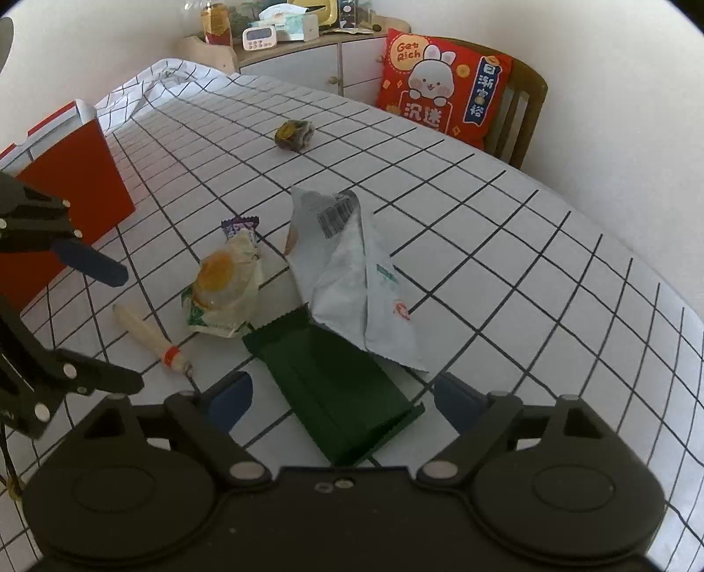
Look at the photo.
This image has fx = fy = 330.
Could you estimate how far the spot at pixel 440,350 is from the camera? Approximately 0.186 m
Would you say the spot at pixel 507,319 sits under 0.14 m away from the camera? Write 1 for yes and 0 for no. 0
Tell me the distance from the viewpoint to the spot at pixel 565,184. Approximately 0.748 m
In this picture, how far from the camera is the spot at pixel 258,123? Approximately 0.360 m
